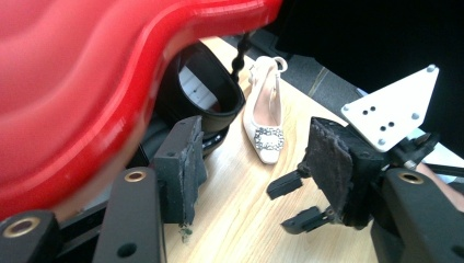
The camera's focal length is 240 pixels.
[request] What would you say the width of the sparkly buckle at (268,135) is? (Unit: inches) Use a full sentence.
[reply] In reality, the sparkly buckle at (268,135) is 2.2 in wide.
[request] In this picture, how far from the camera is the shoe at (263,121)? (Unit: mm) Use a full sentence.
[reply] From where the picture was taken, the shoe at (263,121) is about 484 mm away.
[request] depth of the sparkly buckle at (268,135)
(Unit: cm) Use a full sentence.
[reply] In camera coordinates, the sparkly buckle at (268,135) has a depth of 44.9 cm.
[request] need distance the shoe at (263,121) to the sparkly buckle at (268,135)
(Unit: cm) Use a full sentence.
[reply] The 3D distance between the shoe at (263,121) and the sparkly buckle at (268,135) comes to 4.6 cm.
